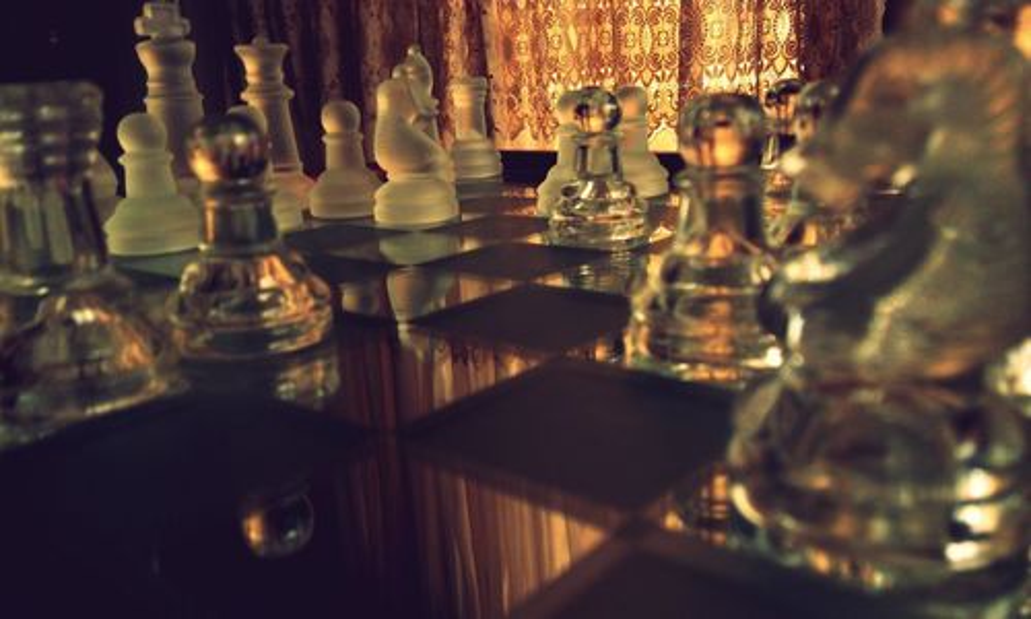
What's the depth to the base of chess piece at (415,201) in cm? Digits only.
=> 37.6
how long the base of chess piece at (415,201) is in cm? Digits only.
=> 2.2
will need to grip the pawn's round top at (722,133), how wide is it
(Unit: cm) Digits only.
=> 1.4
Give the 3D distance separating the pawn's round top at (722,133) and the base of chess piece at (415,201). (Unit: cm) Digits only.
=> 15.6
